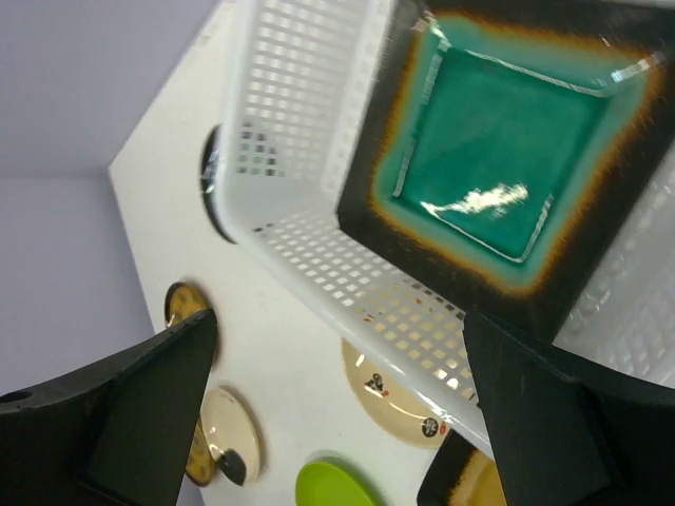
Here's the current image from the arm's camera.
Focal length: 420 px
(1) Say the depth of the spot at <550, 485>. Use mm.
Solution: I'd say 88 mm.
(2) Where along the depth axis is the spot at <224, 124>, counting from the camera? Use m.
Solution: Close to 0.350 m.
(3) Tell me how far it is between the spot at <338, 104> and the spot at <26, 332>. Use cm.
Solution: Somewhere around 66.0 cm.
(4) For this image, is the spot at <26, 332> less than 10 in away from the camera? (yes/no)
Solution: no
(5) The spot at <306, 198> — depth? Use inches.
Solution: 15.8 in or so.
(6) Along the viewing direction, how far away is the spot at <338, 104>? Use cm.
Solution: 38.1 cm from the camera.
